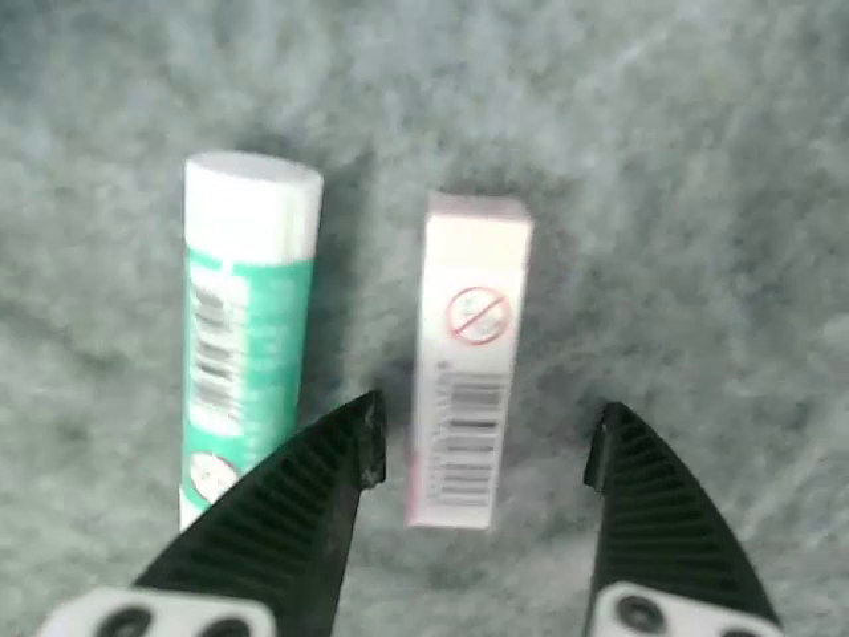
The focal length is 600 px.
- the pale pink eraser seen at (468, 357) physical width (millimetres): 16
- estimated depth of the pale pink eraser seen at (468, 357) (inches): 4
